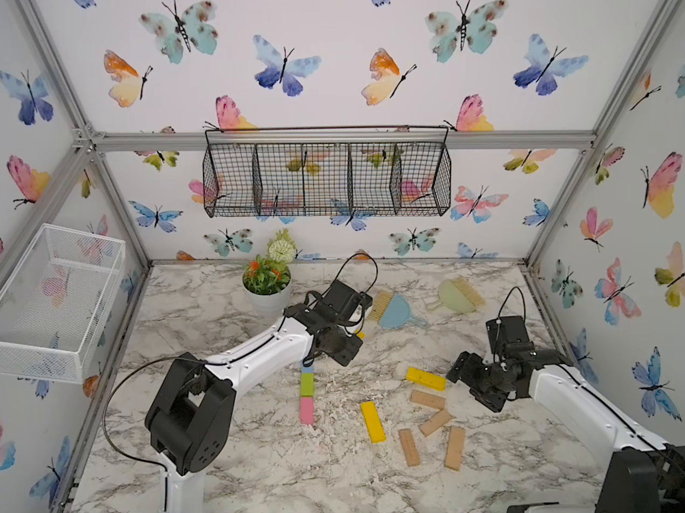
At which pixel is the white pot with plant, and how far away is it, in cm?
(266, 278), 97.2 cm
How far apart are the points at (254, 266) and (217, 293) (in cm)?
24.9
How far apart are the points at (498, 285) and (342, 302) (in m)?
0.677
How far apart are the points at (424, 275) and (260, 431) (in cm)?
64.6
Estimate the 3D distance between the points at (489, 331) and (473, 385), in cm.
11.8
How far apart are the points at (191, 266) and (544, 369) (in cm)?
97.9
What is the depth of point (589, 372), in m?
1.024
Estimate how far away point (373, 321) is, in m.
1.095
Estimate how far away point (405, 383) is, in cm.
97.8
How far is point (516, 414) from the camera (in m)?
0.929
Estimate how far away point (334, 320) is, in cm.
70.5
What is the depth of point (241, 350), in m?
0.558
